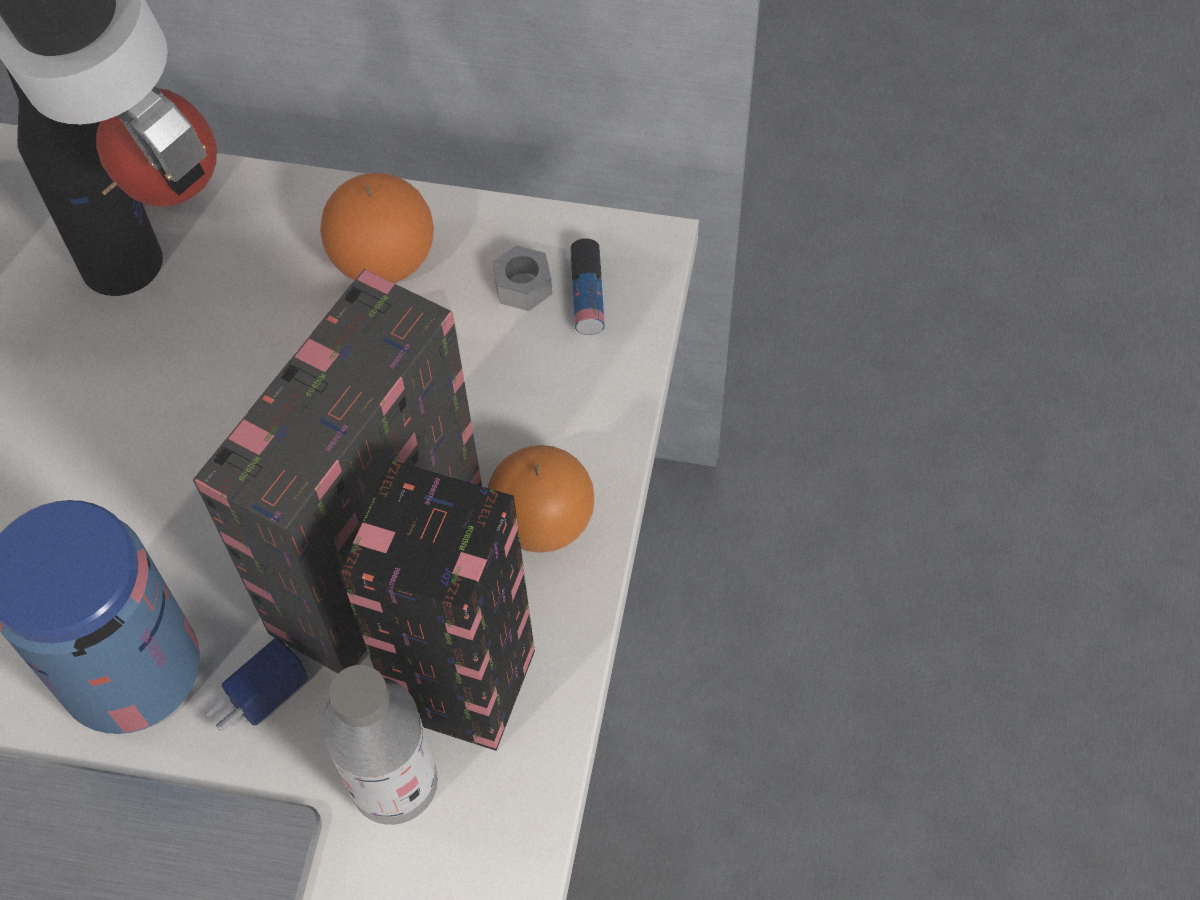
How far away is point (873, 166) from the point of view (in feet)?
7.362

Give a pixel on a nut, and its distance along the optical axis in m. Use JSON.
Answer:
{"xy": [519, 265], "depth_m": 1.146}

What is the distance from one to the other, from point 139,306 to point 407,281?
19.3cm

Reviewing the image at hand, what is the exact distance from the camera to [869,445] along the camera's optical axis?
201.6 cm

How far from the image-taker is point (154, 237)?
1.148m

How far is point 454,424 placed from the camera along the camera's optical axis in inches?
38.21

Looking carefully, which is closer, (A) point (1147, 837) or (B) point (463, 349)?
(B) point (463, 349)

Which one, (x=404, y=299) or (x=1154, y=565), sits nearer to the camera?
(x=404, y=299)

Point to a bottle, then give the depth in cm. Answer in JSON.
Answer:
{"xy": [79, 207], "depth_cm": 106.4}

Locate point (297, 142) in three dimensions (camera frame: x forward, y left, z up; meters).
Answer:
(1.604, 0.304, 0.309)

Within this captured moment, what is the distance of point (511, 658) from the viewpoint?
0.939 meters

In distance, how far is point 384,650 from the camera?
0.885 meters

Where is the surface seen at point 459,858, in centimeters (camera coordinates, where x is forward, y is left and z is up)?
(94.0, 8.3, -24.1)

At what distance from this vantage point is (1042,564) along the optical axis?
6.324 ft

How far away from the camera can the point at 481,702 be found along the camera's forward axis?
2.970ft

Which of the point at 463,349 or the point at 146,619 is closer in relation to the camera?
the point at 146,619

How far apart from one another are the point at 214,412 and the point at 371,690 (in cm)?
33.5

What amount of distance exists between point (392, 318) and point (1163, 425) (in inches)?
55.34

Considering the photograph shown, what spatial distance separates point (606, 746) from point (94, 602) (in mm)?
1031
